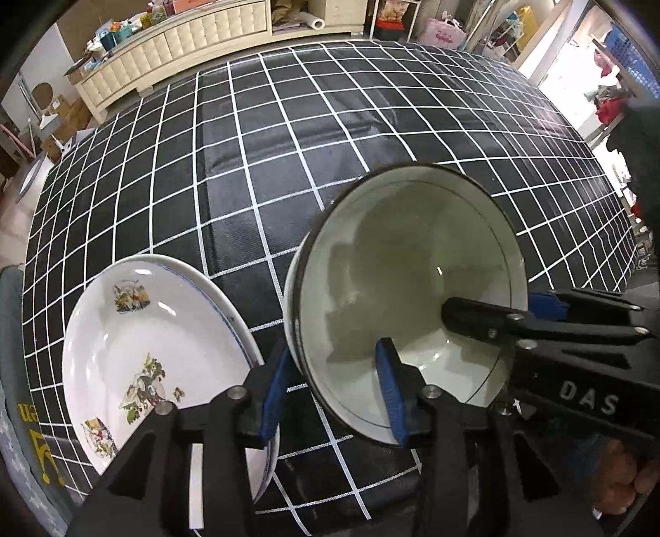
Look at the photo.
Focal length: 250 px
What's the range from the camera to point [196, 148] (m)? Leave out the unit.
0.212

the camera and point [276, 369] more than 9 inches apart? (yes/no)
No

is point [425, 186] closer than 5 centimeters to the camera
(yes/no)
No

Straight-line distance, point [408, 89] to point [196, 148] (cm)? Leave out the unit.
27.9

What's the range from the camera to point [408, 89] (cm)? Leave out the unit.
26.3

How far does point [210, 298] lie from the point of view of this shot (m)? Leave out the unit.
0.122

